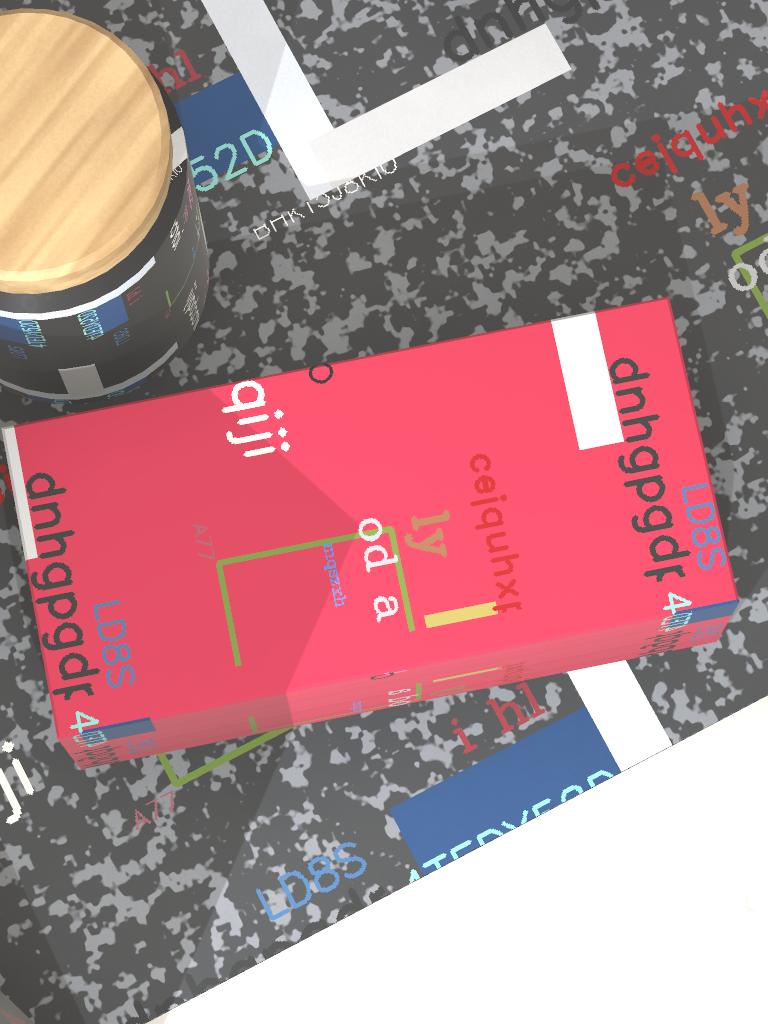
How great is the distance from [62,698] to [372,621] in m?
0.08

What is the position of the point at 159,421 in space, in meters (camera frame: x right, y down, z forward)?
(-0.060, -0.024, 0.824)

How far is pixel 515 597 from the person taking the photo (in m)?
0.81

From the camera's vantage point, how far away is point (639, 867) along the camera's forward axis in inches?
33.95

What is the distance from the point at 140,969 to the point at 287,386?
0.552 ft

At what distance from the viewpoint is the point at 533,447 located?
32.37 inches

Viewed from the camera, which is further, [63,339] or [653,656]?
[653,656]

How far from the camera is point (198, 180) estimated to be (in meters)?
0.90

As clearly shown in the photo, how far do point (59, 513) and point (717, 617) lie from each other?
17.9 centimetres

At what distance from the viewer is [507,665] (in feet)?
2.75

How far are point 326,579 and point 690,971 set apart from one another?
15.4cm

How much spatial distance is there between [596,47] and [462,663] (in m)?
0.20

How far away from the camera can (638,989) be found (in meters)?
0.85

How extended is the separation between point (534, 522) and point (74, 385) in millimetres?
140

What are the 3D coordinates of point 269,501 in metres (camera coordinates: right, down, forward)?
(-0.030, -0.003, 0.820)

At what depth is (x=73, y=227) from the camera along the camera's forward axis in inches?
30.54

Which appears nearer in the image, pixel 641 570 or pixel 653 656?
pixel 641 570

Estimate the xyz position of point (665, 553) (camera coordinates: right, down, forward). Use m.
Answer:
(0.074, 0.011, 0.816)

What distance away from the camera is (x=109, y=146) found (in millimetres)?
780

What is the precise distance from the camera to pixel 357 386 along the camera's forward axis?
32.53 inches
